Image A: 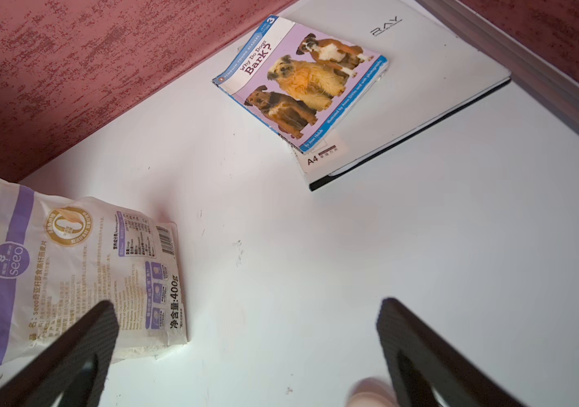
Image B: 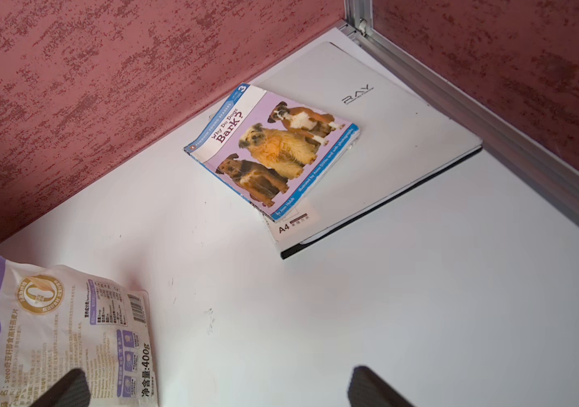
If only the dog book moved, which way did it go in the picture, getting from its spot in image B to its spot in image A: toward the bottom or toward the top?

toward the top

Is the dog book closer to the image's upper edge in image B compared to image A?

no

